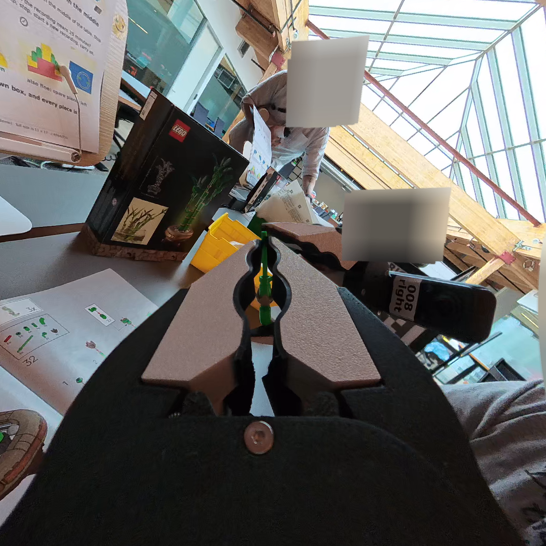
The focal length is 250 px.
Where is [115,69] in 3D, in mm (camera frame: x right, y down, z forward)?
(-214, -276, 322)

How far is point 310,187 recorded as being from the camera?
1840 mm

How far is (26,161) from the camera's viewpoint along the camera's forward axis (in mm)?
1549

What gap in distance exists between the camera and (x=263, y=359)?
0.489 m

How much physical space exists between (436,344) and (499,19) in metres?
6.170

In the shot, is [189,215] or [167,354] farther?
[189,215]

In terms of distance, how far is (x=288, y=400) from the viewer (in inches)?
15.52

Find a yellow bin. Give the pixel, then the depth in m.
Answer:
(223, 242), 0.542 m

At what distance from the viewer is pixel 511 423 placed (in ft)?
1.048

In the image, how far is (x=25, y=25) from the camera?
0.725 ft

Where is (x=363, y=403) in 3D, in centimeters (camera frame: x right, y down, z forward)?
(2.2, 3.1, 6.1)

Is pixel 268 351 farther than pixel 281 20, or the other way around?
pixel 281 20

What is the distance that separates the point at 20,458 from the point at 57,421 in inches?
1.23

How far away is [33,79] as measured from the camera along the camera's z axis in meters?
0.242

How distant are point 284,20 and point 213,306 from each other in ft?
22.294

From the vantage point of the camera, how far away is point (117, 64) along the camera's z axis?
32.2 cm

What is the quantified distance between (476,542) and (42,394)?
1.013 feet

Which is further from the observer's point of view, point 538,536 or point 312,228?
point 538,536

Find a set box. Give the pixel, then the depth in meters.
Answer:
[162,185], 0.386 meters

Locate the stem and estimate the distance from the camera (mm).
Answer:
(263, 288), 138 mm
